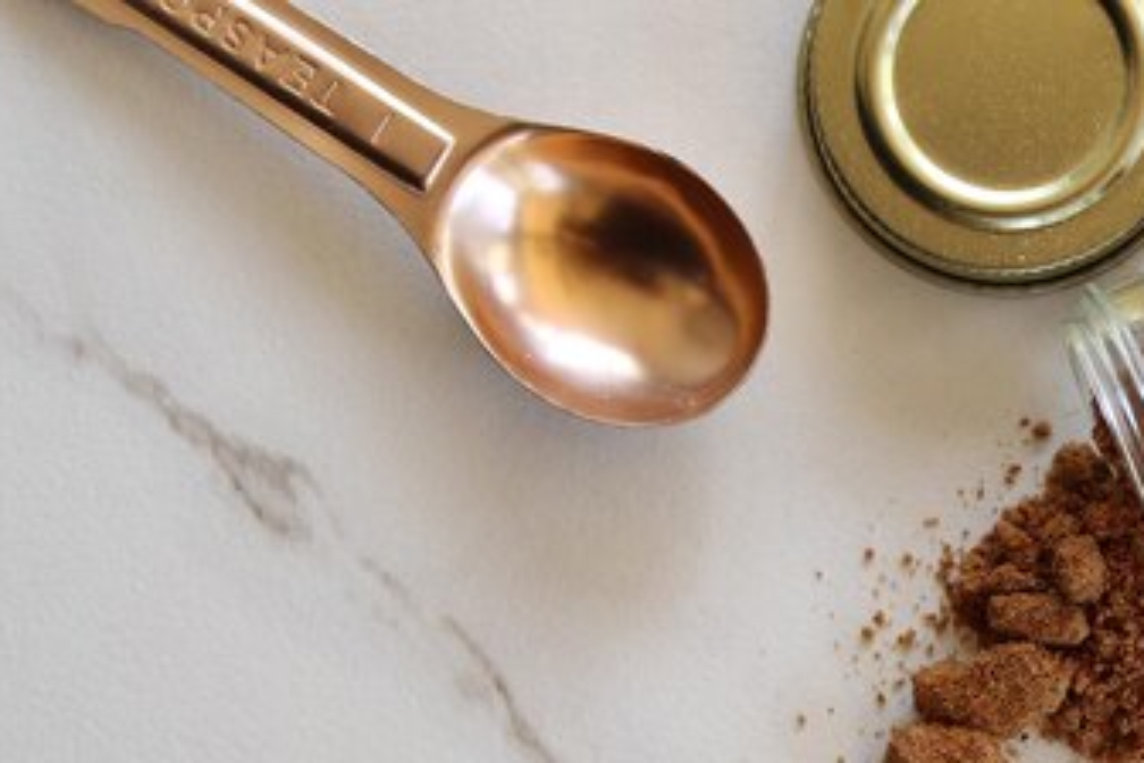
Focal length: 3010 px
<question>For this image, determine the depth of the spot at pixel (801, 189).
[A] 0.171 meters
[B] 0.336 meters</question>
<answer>[B]</answer>
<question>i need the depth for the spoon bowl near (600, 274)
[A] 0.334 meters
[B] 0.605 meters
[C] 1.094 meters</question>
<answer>[A]</answer>
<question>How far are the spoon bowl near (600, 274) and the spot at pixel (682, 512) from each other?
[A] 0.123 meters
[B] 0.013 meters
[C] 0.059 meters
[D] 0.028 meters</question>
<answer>[D]</answer>
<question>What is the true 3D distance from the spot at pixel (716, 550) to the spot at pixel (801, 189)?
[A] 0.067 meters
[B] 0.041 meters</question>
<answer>[B]</answer>
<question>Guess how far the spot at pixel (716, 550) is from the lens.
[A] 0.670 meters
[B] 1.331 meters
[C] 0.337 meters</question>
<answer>[C]</answer>
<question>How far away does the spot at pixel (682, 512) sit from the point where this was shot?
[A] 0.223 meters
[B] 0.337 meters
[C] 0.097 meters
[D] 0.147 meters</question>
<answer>[B]</answer>
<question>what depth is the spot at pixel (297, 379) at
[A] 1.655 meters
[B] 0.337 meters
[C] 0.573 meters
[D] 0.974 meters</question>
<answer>[B]</answer>
